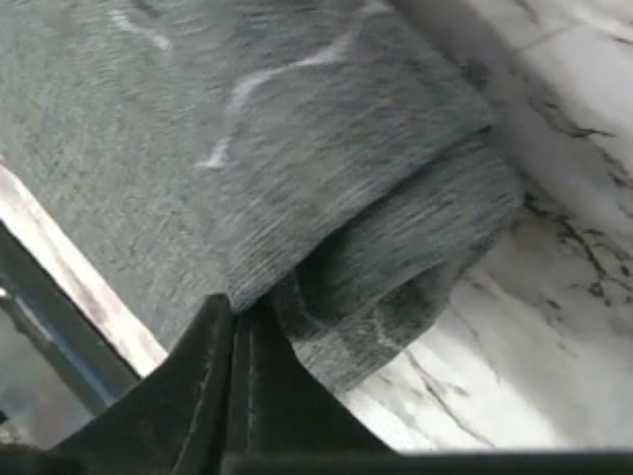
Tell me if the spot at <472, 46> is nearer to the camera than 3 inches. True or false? false
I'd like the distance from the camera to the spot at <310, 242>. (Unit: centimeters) 11.9 centimeters
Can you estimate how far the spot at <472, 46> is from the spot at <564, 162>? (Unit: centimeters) 2.2 centimeters
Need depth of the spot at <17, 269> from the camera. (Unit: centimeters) 43.7 centimeters
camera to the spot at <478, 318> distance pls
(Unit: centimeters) 15.9 centimeters
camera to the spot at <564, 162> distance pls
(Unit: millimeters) 121 millimeters
